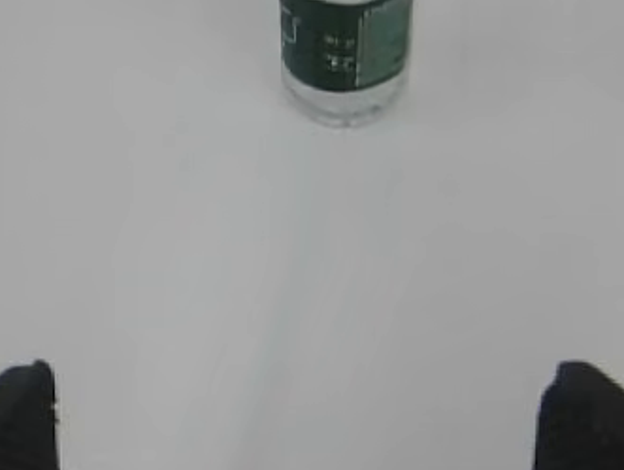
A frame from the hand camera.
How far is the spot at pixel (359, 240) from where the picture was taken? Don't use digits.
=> Forty centimetres
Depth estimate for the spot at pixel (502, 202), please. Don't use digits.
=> Forty-one centimetres
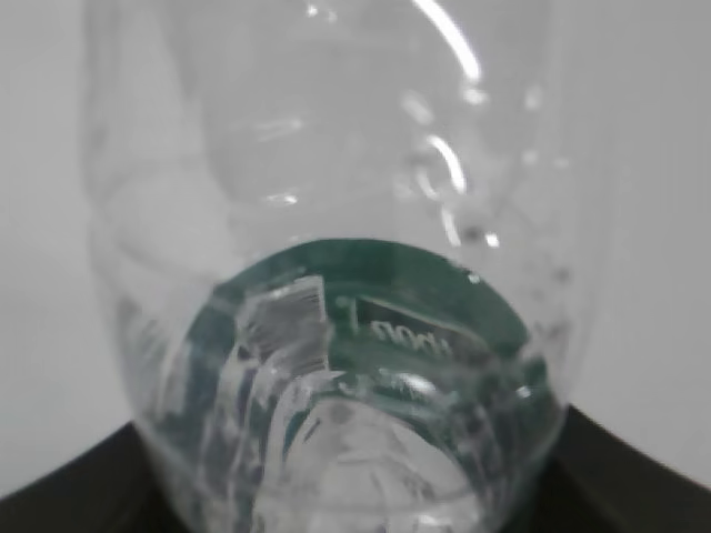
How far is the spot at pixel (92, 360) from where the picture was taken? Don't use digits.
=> Twenty-eight centimetres
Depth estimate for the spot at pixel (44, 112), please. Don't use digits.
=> Thirty-three centimetres
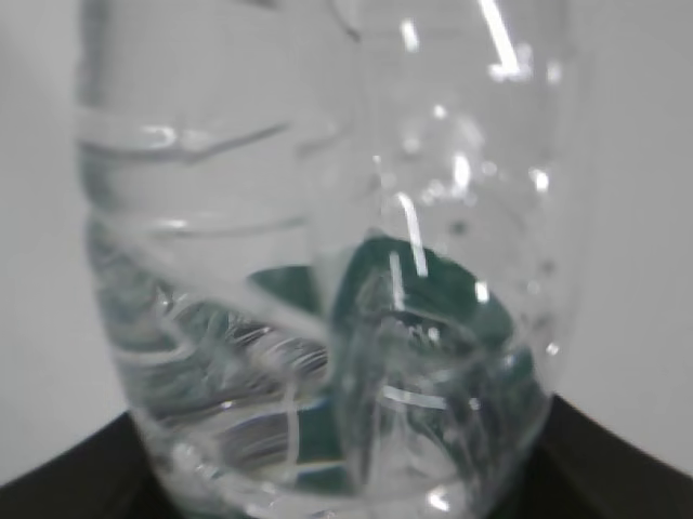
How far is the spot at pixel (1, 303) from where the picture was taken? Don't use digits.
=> Twenty-three centimetres
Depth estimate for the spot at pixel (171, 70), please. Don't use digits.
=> Twenty-seven centimetres
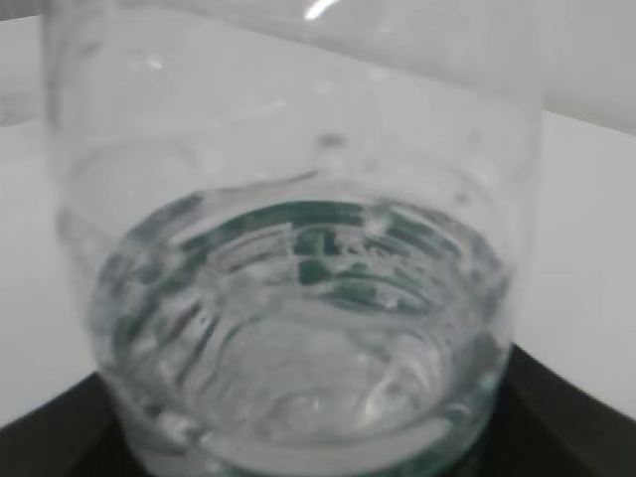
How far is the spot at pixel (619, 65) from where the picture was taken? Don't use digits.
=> Thirty-two centimetres
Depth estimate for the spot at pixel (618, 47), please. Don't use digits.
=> Thirty-one centimetres
